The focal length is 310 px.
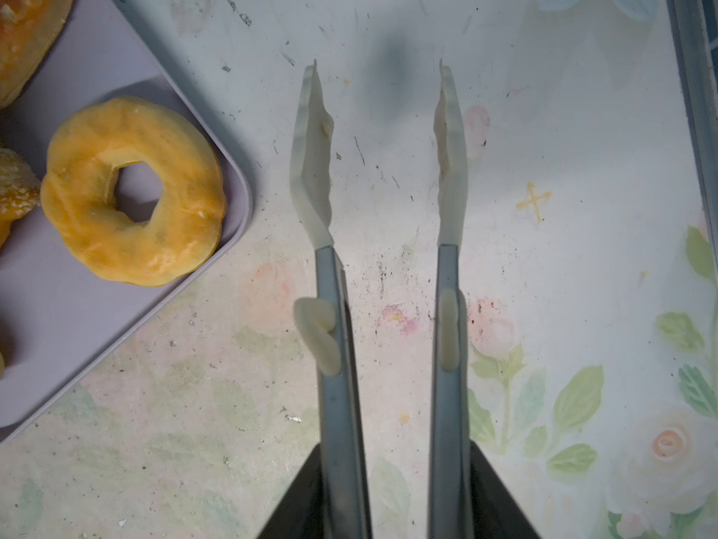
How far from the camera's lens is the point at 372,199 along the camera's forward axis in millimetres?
218

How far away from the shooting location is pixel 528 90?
0.674 feet

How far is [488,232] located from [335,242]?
10.8cm

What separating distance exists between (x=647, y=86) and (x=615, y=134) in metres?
0.04

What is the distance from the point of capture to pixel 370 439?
0.23 meters

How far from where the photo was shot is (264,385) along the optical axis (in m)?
0.23

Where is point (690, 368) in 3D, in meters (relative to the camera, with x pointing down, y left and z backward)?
(0.070, -0.253, -0.205)

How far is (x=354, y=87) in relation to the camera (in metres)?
0.21

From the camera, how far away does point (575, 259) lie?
0.684 ft

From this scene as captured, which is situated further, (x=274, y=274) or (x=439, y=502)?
(x=274, y=274)

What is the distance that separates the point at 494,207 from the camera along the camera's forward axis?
0.693 ft

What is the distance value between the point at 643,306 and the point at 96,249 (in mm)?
369

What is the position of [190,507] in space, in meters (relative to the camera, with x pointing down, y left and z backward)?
(0.168, 0.126, -0.241)

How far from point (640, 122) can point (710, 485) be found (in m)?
0.27

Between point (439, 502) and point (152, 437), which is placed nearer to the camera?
point (439, 502)

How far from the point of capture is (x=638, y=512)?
214 mm

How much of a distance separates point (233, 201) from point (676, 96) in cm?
31.6

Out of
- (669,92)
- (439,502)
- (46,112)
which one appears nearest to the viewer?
(439,502)

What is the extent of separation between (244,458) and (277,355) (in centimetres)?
7.8

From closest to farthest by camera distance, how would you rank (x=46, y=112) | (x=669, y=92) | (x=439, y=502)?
(x=439, y=502)
(x=669, y=92)
(x=46, y=112)

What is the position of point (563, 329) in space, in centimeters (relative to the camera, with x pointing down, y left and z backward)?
(4.1, -15.2, -21.2)

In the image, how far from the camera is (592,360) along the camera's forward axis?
211mm

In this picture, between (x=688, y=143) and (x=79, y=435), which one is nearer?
(x=688, y=143)
